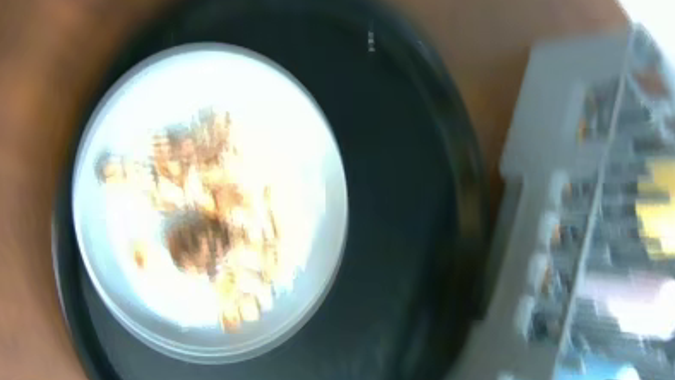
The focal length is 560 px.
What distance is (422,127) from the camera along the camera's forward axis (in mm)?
488

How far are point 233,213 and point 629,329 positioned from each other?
43.9 centimetres

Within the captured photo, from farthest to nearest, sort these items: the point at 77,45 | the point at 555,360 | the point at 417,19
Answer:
the point at 417,19 > the point at 555,360 > the point at 77,45

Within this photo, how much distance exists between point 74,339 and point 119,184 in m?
0.09

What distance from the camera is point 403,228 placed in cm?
47.0

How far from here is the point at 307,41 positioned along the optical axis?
0.41 m

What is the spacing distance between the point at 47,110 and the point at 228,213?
4.65 inches

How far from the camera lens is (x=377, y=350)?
44.7 centimetres

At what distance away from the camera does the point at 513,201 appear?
21.13 inches

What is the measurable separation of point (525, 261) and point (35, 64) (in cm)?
40.8

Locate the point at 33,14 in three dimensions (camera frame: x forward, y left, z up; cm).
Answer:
(29.6, 16.2, 9.3)

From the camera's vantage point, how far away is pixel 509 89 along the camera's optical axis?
57.4 cm

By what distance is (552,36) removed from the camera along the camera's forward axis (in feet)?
2.06

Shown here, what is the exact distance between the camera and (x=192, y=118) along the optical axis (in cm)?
33.9

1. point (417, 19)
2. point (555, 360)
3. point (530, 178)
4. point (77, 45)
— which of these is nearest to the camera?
point (77, 45)

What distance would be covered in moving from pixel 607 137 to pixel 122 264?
0.42 metres

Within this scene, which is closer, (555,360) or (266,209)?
(266,209)

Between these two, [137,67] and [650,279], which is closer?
[137,67]

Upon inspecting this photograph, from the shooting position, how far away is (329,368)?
0.42m

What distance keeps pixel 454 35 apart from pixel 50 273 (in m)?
0.39

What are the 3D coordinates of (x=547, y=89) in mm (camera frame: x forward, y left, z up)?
(572, -212, 101)

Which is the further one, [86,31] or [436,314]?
[436,314]

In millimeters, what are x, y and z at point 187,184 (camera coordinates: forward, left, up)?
(334, 90, 3)
